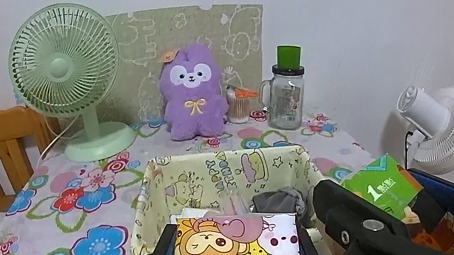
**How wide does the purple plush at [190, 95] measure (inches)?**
5.1 inches

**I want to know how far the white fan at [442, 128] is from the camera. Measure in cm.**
65.0 centimetres

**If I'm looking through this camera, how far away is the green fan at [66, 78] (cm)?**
40.5 centimetres

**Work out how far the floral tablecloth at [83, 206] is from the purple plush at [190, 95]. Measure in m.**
0.310 metres

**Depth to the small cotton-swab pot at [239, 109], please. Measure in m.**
0.653 metres

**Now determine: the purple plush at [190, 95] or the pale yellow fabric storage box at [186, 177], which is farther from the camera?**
the purple plush

